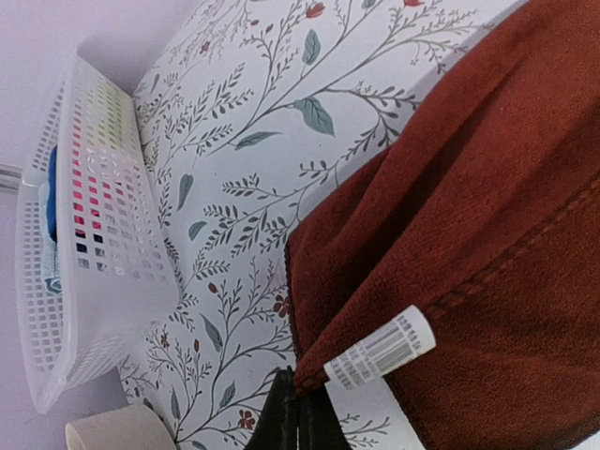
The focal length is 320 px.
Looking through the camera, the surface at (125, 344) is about 0.233 meters away.
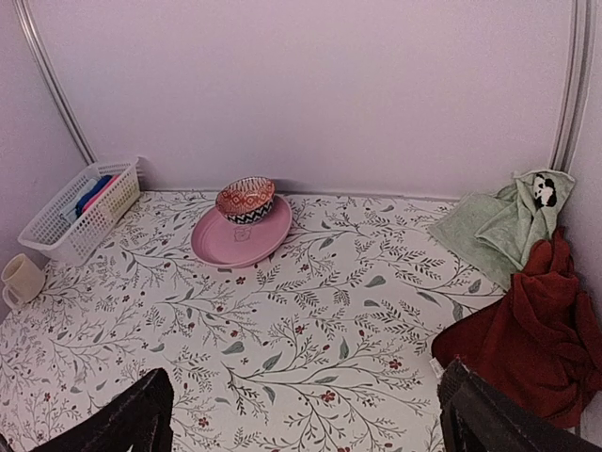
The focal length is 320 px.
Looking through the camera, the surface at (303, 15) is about 0.433 meters away.
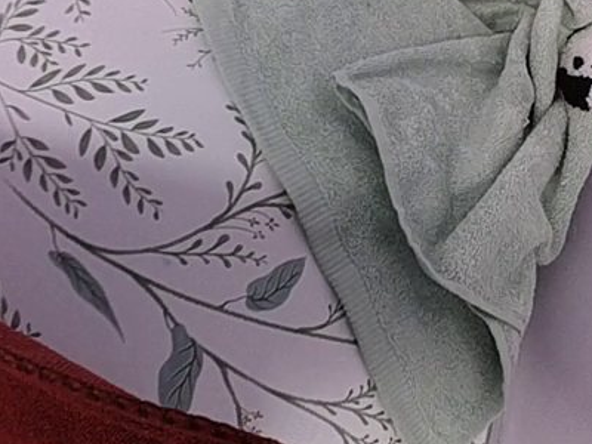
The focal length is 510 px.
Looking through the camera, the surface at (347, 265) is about 0.211 meters away.
